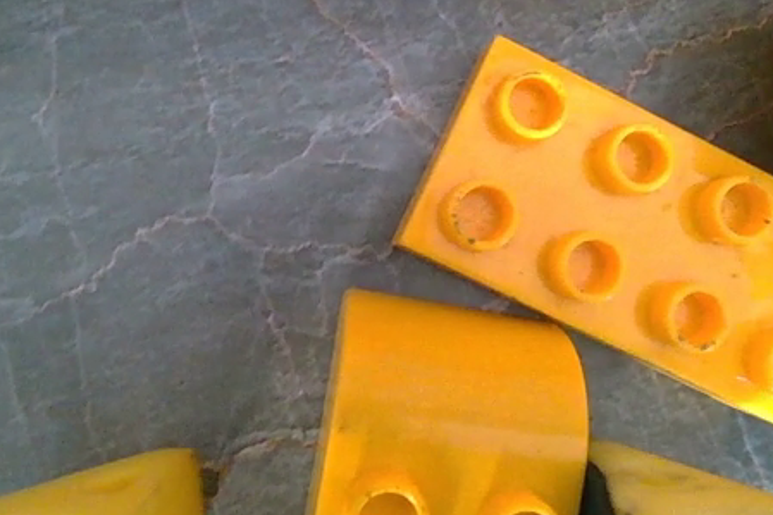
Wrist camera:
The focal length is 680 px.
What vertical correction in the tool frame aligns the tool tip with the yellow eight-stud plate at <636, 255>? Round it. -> Up: 0.03m
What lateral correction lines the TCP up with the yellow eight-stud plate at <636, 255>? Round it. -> Right: 0.03m
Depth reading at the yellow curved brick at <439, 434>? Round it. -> Roughly 0.08m
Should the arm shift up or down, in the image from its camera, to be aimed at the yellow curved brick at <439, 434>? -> Up
